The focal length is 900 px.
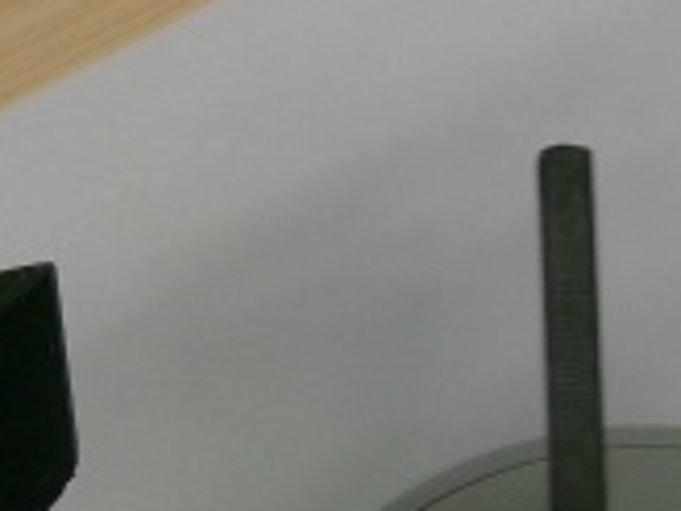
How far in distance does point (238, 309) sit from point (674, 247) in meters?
0.09

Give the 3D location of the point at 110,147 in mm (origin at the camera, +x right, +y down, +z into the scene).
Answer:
(-49, -23, 198)

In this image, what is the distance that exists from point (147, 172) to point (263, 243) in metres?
0.03

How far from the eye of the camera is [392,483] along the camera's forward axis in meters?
0.17

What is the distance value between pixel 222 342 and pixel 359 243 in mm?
33

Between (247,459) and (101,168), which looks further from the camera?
(101,168)

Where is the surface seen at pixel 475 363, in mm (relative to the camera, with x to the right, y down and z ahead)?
(26, 21, 172)

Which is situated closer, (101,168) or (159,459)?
(159,459)

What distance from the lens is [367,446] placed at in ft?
0.56

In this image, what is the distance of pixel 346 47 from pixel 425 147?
30 millimetres

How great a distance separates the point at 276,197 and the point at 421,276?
0.04 meters

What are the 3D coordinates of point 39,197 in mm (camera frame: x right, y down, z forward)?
(-63, -12, 196)

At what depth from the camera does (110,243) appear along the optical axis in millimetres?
190

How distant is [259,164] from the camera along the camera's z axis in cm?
19.2

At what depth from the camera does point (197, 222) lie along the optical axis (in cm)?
18.9

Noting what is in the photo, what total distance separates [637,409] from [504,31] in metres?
0.09

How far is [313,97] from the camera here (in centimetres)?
19.6

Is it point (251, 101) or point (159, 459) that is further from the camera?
point (251, 101)

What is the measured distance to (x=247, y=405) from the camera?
0.17 m

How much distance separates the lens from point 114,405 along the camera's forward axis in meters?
0.18

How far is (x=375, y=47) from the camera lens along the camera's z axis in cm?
19.8
